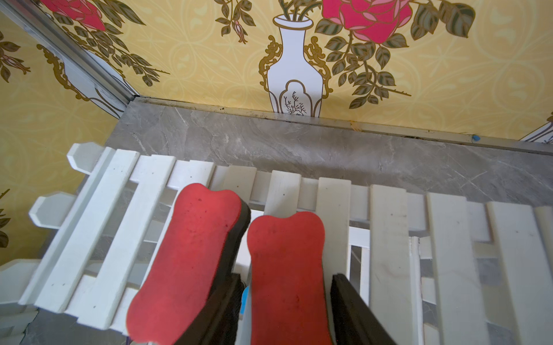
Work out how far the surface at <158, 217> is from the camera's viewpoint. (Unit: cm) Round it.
Approx. 13 centimeters.
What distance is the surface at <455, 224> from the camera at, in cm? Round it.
Approx. 10 centimeters.
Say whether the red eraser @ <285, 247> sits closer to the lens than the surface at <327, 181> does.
Yes.
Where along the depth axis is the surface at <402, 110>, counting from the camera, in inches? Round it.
Approx. 17 inches.
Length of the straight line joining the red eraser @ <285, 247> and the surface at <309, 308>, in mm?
Approx. 25 millimeters.
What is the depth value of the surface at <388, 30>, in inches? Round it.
Approx. 12 inches.
